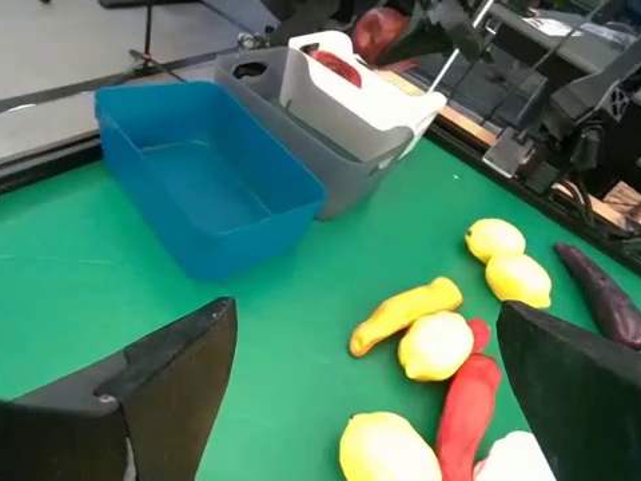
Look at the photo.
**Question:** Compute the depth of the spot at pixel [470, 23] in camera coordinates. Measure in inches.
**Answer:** roughly 16.3in

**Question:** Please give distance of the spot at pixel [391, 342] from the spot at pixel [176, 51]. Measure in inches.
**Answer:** roughly 89.7in

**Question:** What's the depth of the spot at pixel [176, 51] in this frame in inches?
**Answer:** roughly 87.4in

